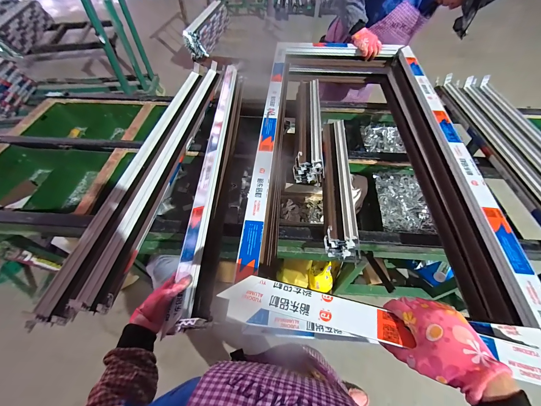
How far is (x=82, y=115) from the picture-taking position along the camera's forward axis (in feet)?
3.611

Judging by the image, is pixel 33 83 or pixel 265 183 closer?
pixel 265 183

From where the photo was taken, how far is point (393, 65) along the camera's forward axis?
1062 millimetres

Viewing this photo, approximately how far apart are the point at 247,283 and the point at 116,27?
2.237 m

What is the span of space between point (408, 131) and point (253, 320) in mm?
887

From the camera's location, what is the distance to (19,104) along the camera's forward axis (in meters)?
1.774

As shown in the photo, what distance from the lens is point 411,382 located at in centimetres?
120.8

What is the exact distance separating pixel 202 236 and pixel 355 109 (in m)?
0.874

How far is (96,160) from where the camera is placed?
3.364 feet

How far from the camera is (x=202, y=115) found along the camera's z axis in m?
0.931

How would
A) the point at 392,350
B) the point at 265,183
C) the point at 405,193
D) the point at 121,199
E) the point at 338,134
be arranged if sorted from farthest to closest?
the point at 405,193 > the point at 338,134 > the point at 121,199 > the point at 265,183 > the point at 392,350

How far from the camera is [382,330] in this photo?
327 mm

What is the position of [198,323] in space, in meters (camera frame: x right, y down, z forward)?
(-0.145, 0.242, 0.468)

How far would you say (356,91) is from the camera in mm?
1403

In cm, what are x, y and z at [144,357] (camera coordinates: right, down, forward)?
(-22.5, 27.6, 41.6)

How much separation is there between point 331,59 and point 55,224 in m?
1.250

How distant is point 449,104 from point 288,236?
3.272ft

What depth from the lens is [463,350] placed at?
283mm

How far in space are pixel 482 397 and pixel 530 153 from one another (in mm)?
1016

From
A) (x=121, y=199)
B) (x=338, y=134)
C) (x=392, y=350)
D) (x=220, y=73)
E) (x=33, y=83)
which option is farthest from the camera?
(x=33, y=83)

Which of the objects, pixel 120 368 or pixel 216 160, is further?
pixel 216 160

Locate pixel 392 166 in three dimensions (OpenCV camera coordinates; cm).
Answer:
(45.4, -13.8, 86.8)

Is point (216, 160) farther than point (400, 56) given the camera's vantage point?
No
